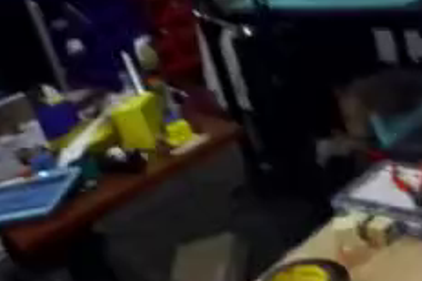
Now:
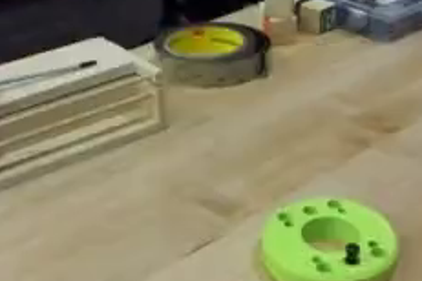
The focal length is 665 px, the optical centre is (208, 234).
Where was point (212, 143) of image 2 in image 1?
out of view
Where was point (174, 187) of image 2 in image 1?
out of view
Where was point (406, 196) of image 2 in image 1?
out of view
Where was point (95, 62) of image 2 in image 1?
out of view
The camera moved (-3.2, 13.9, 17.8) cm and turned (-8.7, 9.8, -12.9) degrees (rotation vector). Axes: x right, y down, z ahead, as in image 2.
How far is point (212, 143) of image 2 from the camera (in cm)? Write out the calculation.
In image 1: out of view, so can't triangulate
Depth ~ 57.2 cm
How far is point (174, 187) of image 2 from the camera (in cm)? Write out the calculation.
In image 1: out of view, so can't triangulate
Depth ~ 52.0 cm
